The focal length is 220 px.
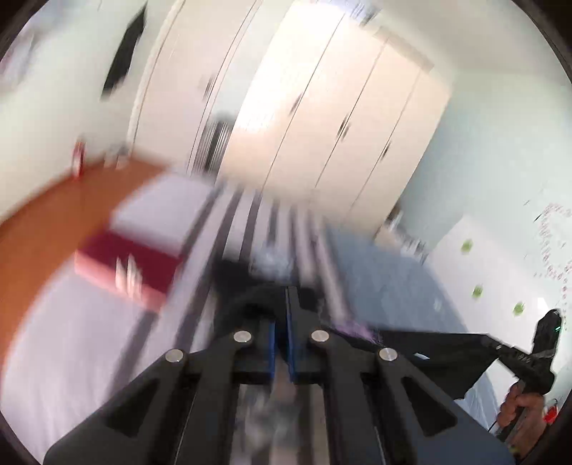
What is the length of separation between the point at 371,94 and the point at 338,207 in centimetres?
97.7

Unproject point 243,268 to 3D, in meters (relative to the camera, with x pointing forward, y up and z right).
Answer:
(0.648, -0.104, -0.109)

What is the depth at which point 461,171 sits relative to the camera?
143.9 cm

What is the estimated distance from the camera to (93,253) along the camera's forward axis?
1.305 ft

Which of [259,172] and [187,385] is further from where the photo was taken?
[259,172]

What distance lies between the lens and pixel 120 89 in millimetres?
1222

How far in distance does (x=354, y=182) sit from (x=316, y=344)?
5.774 feet

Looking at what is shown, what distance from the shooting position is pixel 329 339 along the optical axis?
0.070 m

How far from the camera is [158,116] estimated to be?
1.756 m

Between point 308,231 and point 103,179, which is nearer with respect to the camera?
point 308,231

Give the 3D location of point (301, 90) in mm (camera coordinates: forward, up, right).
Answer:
(1319, 1014, 149)

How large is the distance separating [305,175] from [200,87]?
134.5cm

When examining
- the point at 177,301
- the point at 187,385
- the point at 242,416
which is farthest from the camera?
the point at 177,301

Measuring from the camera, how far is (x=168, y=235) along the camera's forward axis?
2.035 ft

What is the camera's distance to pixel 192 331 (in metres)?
0.419

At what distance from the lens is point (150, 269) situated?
1.499ft

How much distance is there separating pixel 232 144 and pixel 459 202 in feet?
6.351
